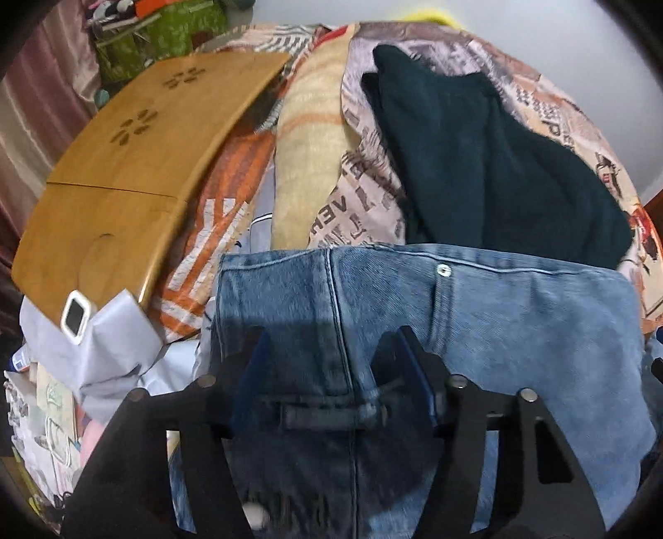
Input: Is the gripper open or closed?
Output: It is open.
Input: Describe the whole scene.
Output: A black two-fingered gripper is held over folded blue denim, with a dark green cloth lying behind it on patterned bedding. To the left is a tan board with paw prints, with a pale grey cloth and a small white object with a dark face at its near end. Assorted clutter fills the lower left, and a pinkish curtain hangs at the upper left.
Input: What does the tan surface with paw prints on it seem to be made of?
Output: It seems to be made of wood with a glossy finish.
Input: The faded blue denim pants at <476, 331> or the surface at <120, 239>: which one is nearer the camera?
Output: faded blue denim pants at <476, 331>
